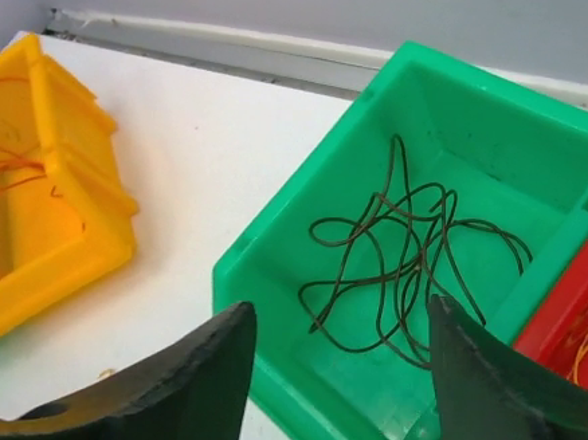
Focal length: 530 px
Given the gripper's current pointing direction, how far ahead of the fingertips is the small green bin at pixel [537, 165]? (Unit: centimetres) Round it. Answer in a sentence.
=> Ignoring sideways offset, the small green bin at pixel [537, 165] is ahead of the fingertips along the approach axis by 10 centimetres.
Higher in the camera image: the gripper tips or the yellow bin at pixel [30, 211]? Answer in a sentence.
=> The yellow bin at pixel [30, 211] is higher in the camera image.
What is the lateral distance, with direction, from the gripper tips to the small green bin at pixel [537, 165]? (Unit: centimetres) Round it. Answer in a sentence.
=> Taken left-right from the claw, the small green bin at pixel [537, 165] is located 9 centimetres to the right.
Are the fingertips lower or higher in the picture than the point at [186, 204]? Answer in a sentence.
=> The fingertips are lower in the picture.
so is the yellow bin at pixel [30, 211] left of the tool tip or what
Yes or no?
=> Yes.
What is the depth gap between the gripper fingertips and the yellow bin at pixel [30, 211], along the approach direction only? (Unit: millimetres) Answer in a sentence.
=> In the pointing direction, the distance still to close between the jaws and the yellow bin at pixel [30, 211] is 200 millimetres.
